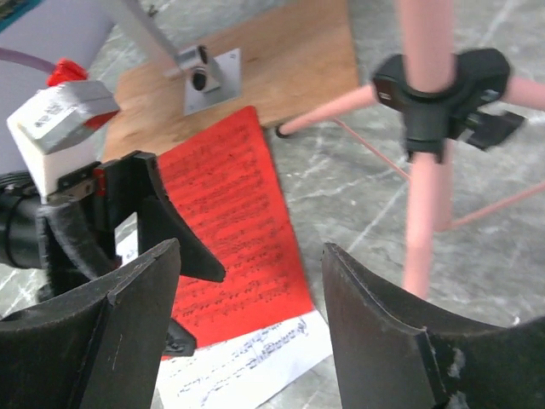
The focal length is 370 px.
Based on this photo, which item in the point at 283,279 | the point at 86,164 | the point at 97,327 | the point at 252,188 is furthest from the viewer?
the point at 252,188

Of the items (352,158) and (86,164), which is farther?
(352,158)

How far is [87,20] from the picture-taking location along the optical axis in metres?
0.790

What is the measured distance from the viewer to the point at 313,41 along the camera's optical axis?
0.530 metres

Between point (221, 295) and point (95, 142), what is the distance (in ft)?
1.362

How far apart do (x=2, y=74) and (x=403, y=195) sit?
0.748m

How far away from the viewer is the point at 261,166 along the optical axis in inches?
19.41

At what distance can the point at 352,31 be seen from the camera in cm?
51.6

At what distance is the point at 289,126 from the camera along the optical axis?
0.425m

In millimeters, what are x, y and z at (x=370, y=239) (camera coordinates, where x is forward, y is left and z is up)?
(402, -106, -38)

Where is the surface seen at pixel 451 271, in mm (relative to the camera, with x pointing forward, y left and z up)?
(359, -172, -64)

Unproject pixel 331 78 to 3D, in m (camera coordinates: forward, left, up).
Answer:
(0.492, -0.078, 0.167)

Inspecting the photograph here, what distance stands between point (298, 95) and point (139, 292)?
1.462 feet

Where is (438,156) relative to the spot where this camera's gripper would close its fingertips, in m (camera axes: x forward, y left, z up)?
(0.027, -0.088, 0.041)

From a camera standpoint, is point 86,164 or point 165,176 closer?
point 86,164

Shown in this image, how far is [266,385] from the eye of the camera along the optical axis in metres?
0.385

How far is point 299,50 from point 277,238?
0.279 metres

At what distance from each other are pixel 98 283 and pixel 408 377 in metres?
0.078

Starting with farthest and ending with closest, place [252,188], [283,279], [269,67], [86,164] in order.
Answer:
[269,67], [252,188], [283,279], [86,164]

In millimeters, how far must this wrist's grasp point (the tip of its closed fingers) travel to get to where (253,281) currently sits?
297

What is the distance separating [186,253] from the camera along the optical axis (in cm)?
31.1

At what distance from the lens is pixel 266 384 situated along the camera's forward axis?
0.385 m

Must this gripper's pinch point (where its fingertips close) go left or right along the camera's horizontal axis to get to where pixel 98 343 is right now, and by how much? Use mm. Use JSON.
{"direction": "left", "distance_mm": 27}

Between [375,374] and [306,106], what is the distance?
447 millimetres

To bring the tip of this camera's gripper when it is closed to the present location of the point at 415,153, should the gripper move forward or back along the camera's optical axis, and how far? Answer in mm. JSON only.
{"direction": "forward", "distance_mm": 31}

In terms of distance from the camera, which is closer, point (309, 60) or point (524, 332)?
point (524, 332)

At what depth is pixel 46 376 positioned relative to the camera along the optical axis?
0.058 metres
